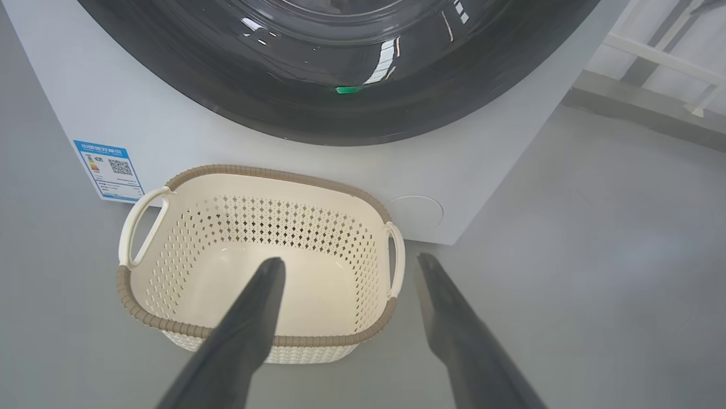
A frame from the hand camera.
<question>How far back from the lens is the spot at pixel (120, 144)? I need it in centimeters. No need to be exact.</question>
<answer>39 cm</answer>
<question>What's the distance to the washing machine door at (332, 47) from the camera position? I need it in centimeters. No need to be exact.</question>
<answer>32 cm</answer>
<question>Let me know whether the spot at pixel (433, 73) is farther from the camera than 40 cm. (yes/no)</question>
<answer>no</answer>
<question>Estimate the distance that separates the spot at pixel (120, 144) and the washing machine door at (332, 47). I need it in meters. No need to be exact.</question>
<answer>0.29 m</answer>
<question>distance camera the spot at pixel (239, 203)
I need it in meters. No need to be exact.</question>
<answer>0.44 m</answer>
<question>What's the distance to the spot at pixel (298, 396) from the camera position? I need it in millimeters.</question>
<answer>371 mm</answer>
